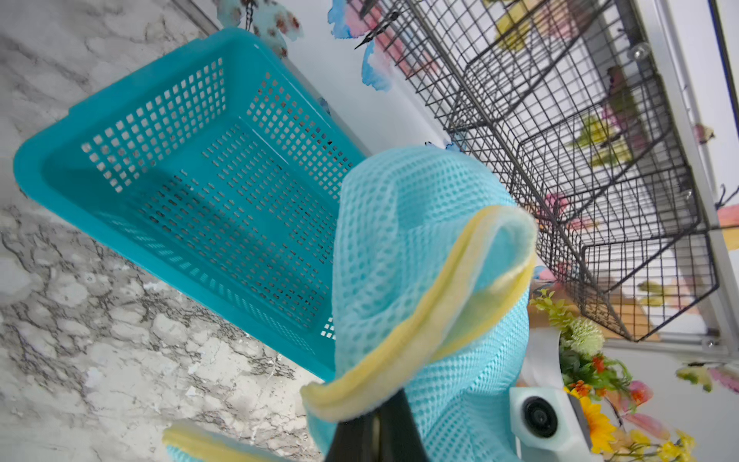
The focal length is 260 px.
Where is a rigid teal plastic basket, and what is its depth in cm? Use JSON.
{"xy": [196, 166], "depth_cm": 34.1}
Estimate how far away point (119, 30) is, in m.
0.32
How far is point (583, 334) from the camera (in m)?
0.46
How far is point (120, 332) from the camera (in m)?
0.27
